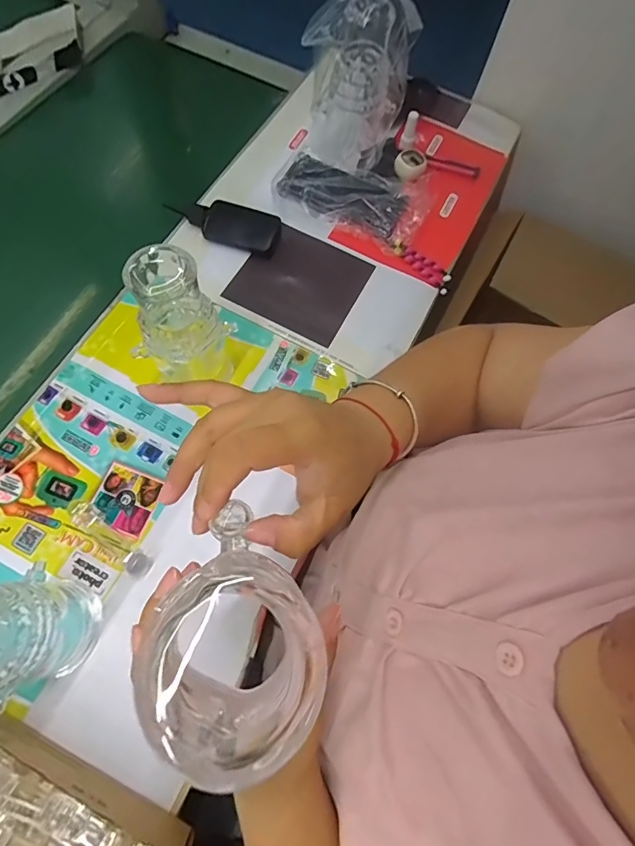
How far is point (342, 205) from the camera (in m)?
0.565
